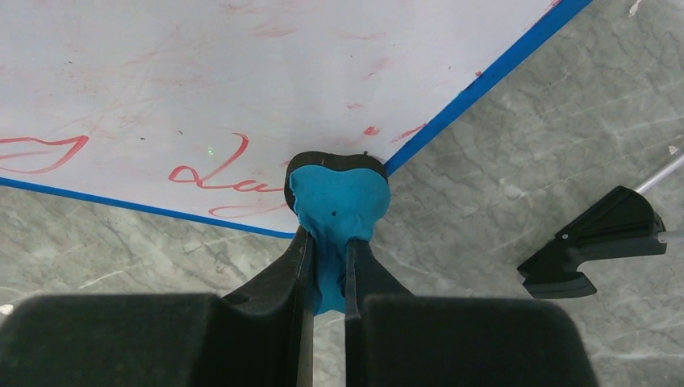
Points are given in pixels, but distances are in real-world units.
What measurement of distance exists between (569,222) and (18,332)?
0.23m

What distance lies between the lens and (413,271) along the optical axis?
204mm

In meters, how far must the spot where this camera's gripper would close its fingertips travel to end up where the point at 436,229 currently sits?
0.07

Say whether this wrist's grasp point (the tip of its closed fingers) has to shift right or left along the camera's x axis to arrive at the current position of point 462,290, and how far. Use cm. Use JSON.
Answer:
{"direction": "right", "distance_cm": 7.4}

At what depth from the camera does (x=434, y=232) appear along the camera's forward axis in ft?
0.65

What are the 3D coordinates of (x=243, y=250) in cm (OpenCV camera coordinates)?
(-6.0, 3.4, 20.1)

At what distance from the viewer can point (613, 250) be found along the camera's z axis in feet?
0.56

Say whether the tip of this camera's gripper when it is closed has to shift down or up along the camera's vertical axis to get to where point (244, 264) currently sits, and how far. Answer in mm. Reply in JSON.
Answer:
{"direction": "down", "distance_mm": 23}

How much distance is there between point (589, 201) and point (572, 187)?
0.044ft

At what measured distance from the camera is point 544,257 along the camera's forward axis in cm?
19.2

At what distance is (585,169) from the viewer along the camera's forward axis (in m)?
0.19

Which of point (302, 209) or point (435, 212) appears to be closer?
point (302, 209)

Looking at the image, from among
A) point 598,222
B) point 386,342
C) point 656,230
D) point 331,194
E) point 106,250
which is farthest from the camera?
point 106,250

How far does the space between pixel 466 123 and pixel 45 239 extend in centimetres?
24.5

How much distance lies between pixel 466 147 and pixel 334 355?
0.491 feet

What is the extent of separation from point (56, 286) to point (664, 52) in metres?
0.36

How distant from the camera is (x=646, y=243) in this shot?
6.23 inches

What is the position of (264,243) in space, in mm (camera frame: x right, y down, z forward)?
(-48, 29, 200)

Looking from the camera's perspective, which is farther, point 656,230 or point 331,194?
point 656,230

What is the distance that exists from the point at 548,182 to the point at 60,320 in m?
0.21

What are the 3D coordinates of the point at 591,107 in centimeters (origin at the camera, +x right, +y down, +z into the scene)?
(12.6, -4.4, 17.9)

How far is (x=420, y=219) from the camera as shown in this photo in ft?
0.64

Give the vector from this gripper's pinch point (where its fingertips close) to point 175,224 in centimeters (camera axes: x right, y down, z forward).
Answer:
(-9.2, 0.0, 4.8)

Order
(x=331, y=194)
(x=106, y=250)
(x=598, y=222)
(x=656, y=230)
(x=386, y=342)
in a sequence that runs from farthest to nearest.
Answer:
(x=106, y=250) > (x=598, y=222) > (x=656, y=230) > (x=331, y=194) > (x=386, y=342)

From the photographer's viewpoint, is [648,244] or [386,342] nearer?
[386,342]

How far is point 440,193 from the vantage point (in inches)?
7.53

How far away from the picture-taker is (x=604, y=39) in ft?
0.56
